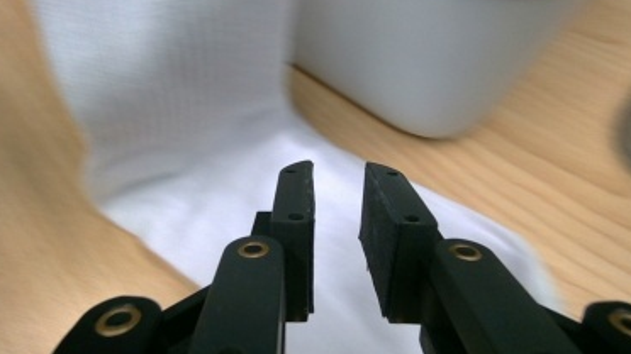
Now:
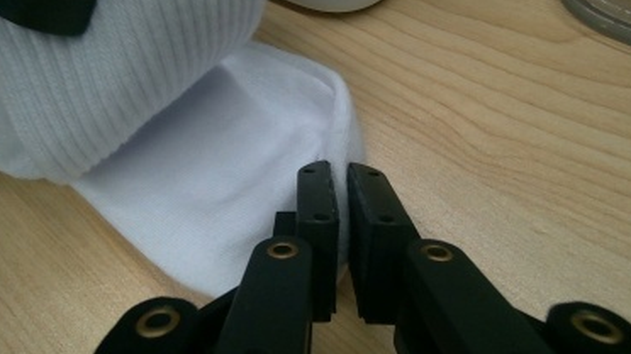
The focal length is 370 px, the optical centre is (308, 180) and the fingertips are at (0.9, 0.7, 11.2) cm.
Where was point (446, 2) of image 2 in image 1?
[521, 139]
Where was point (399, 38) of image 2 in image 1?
[478, 168]
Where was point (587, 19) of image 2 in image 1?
out of view
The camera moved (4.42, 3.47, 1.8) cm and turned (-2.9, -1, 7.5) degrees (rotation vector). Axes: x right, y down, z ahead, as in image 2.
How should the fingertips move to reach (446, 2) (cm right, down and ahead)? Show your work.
In image 1: (521, 139)
Lens distortion: small
Corrected for the turn = (521, 139) rotated by (2.9, 1, -7.5) degrees = (523, 91)
Disparity in y = 91 - 2 = 89 px
Pixels from centre = 91 - 180 = -89 px
Depth = (focal length * move down - pixels from centre * move ahead) / disparity = (370 * 3.47 - (-89) * 1.8) / 89 = (1283.9 - (-160.2)) / 89 = 1444.1 / 89 = 16.2 cm
Right of the camera = (x - centre x) * depth / focal length = (446 - 308) * 16.2 / 370 = 6.0 cm
Down from the camera = (y - centre y) * depth / focal length = (2 - 180) * 16.2 / 370 = -7.8 cm
Offset = (right, down, depth) - fingertips = (6.0, -7.8, 16.2) - (0.9, 0.7, 11.2) = (5.1, -8.5, 5.0) cm
Between the fingers? no
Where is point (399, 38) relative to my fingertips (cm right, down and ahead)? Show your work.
In image 1: (478, 168)
Lens distortion: small
Corrected for the turn = (478, 168) rotated by (2.9, 1, -7.5) degrees = (482, 126)
Disparity in y = 126 - 38 = 88 px
Pixels from centre = 126 - 180 = -54 px
Depth = (focal length * move down - pixels from centre * move ahead) / disparity = (370 * 3.47 - (-54) * 1.8) / 88 = (1283.9 - (-97.2)) / 88 = 1381.1 / 88 = 15.7 cm
Right of the camera = (x - centre x) * depth / focal length = (399 - 308) * 15.7 / 370 = 3.9 cm
Down from the camera = (y - centre y) * depth / focal length = (38 - 180) * 15.7 / 370 = -6.0 cm
Offset = (right, down, depth) - fingertips = (3.9, -6.0, 15.7) - (0.9, 0.7, 11.2) = (3.0, -6.7, 4.5) cm
Between the fingers? no
